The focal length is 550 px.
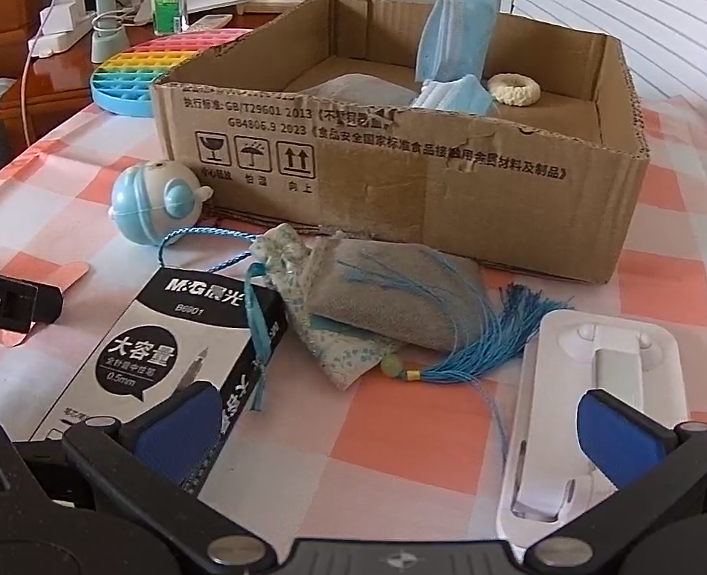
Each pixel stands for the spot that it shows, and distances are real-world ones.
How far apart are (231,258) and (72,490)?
0.216m

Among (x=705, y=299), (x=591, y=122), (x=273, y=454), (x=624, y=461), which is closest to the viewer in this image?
(x=624, y=461)

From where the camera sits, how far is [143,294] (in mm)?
237

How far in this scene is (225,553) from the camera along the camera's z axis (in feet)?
0.193

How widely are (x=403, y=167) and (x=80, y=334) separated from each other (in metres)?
0.175

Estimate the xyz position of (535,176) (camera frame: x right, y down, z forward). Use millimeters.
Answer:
(80, -49, 233)

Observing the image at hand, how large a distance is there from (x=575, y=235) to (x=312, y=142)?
13.4 centimetres

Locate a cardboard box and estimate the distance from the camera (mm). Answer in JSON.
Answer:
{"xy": [420, 187], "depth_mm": 257}

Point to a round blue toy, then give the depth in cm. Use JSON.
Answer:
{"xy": [152, 201], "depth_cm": 26.6}

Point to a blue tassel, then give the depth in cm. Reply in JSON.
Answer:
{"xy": [508, 337], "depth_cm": 23.5}

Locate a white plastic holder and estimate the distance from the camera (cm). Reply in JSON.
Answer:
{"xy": [553, 405], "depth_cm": 19.5}

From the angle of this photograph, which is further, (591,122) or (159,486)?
(591,122)

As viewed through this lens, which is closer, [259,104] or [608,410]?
[608,410]

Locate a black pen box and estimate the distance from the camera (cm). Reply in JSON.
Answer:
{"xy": [175, 347], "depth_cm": 21.1}

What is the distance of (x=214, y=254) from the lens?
0.947ft

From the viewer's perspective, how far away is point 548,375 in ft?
0.680

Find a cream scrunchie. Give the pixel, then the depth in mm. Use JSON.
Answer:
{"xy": [513, 90], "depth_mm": 395}

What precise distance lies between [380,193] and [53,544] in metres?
0.232

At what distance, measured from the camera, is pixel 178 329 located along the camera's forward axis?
0.218 m

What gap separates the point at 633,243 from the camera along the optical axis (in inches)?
11.51

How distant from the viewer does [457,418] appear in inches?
8.42

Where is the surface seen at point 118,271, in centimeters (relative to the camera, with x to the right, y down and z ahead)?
(-12.7, -0.7, 28.0)

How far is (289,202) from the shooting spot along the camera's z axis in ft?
0.952
